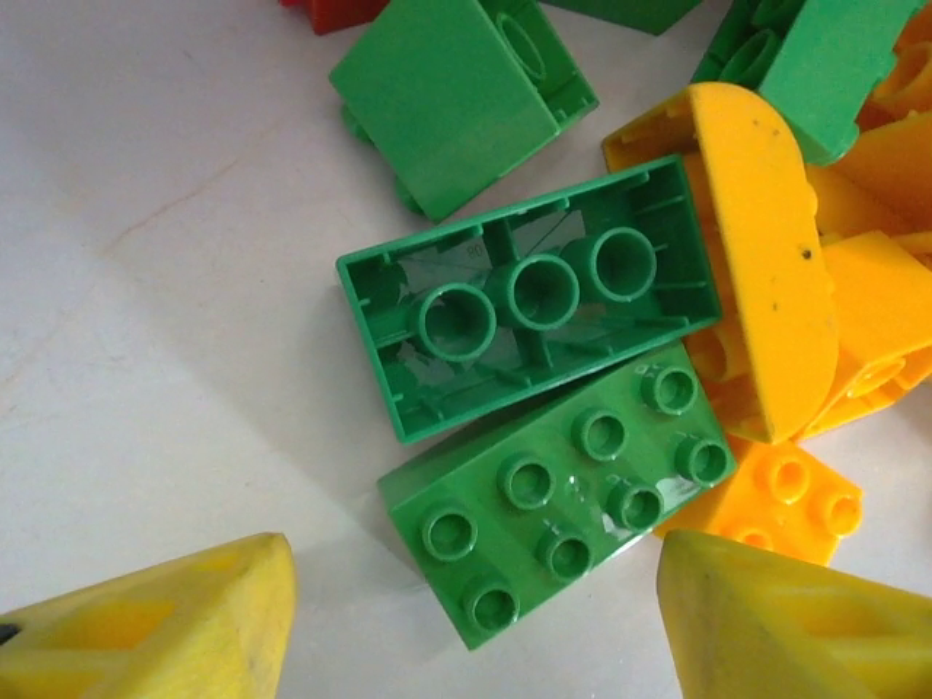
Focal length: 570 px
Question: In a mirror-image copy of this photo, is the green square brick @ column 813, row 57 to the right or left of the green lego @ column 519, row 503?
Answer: left

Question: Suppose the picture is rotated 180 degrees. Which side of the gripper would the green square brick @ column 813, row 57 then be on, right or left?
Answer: left

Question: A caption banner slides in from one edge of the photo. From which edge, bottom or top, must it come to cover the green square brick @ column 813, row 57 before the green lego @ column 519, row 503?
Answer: top

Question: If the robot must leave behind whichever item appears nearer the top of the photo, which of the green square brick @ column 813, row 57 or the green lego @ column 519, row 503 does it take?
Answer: the green lego

